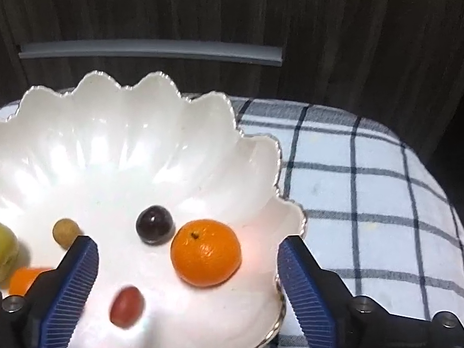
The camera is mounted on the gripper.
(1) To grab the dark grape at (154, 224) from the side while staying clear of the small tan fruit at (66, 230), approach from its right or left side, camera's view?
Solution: Right.
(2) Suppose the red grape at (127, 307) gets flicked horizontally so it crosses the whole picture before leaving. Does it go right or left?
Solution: Right.
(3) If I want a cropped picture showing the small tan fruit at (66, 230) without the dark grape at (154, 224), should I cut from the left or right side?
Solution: Right.
